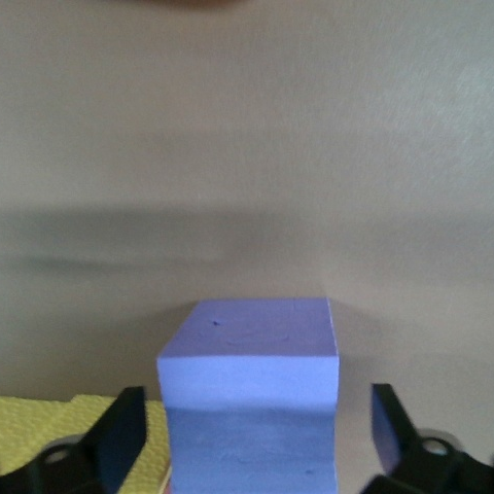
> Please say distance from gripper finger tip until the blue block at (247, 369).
Distance is 0.04 metres.
